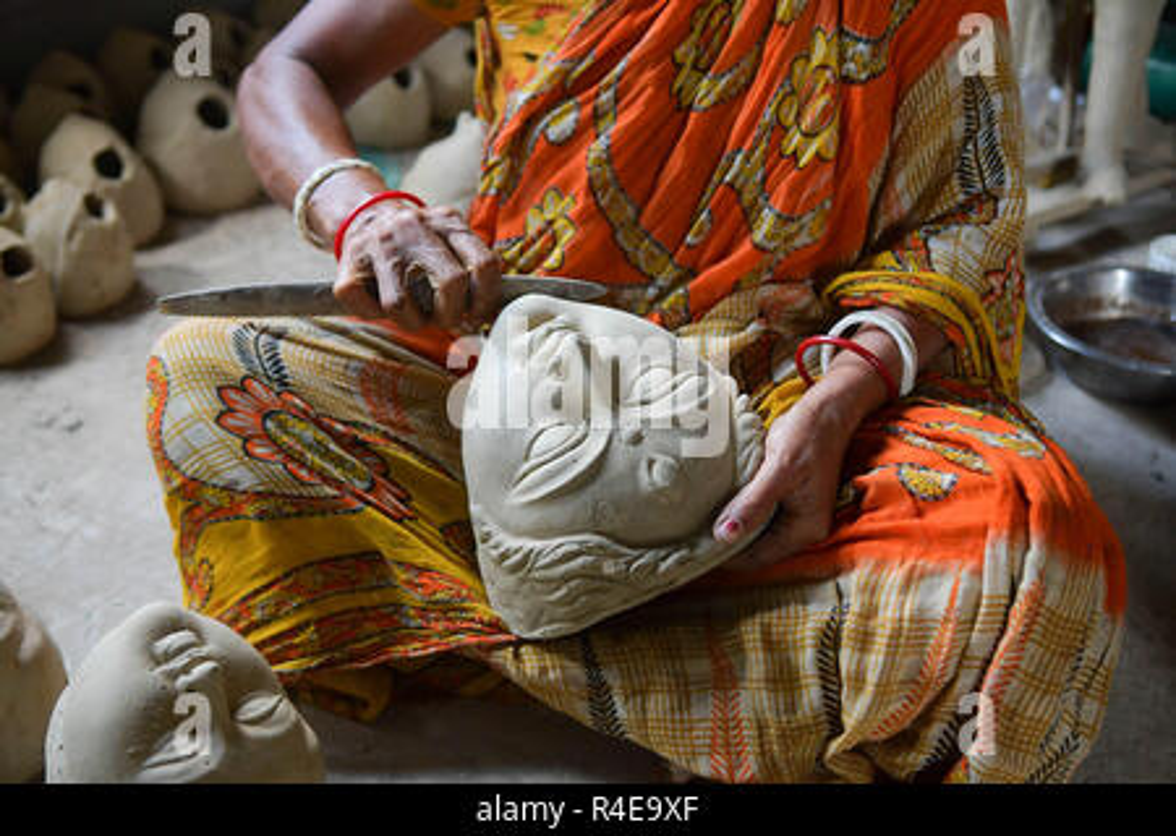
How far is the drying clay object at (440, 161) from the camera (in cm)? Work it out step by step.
Edge pixels: (481, 120), (427, 205)
Real size ≈ 29.7 cm
Size in the image = √((481 - 427)² + (205 - 120)²) = 101 px
Focal length ≈ 1110 px
Depth = focal length · real size / size in the image = 1110 · 29.7 / 101 = 326.4 cm
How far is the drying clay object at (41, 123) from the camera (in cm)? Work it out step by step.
Edge pixels: (16, 156), (90, 99)
Real size ≈ 29.9 cm
Size in the image = √((90 - 16)² + (156 - 99)²) = 93 px
Depth = focal length · real size / size in the image = 1110 · 29.9 / 93 = 356.9 cm
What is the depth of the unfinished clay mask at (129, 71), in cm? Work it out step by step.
Edge pixels: (165, 39), (116, 115)
Real size ≈ 31.4 cm
Size in the image = √((165 - 116)² + (115 - 39)²) = 90 px
Depth = focal length · real size / size in the image = 1110 · 31.4 / 90 = 387.3 cm
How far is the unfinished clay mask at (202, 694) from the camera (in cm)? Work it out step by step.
Edge pixels: (45, 741), (320, 743)
Real size ≈ 34.3 cm
Size in the image = √((320 - 45)² + (743 - 741)²) = 275 px
Depth = focal length · real size / size in the image = 1110 · 34.3 / 275 = 138.4 cm
